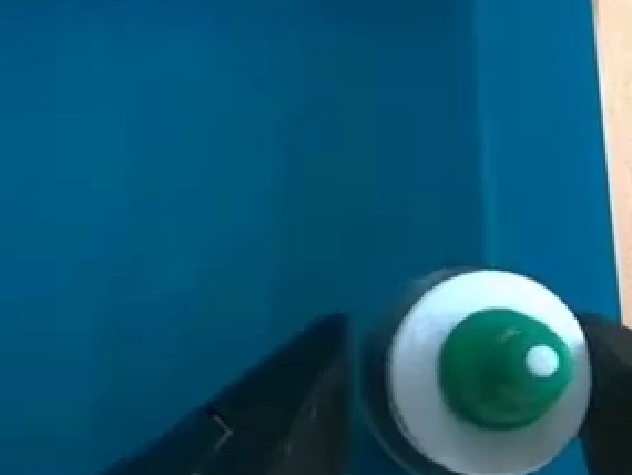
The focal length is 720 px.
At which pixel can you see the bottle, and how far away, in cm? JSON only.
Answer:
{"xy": [482, 374], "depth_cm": 8.5}

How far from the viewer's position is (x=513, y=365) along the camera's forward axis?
8.3cm

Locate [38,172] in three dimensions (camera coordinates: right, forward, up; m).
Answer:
(-0.073, 0.202, 0.017)

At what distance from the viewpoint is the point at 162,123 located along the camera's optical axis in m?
0.204

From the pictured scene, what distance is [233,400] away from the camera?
0.078 meters

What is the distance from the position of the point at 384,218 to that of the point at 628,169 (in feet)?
0.235

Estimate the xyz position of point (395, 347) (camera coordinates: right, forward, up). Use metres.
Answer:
(0.010, 0.091, -0.014)

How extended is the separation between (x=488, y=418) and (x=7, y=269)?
14.9cm

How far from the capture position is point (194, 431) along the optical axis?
2.81 inches

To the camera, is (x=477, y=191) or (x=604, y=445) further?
(x=477, y=191)

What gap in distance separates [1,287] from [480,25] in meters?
0.148

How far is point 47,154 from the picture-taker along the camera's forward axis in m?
0.203

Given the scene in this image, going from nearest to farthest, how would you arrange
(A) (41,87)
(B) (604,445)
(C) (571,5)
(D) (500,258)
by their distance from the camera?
(B) (604,445), (C) (571,5), (D) (500,258), (A) (41,87)

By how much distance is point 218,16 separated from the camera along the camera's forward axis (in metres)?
0.210

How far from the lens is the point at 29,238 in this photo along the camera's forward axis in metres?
0.198

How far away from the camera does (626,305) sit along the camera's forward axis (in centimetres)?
18.8

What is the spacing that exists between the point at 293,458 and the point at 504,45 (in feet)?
0.511

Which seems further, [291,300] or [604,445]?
[291,300]
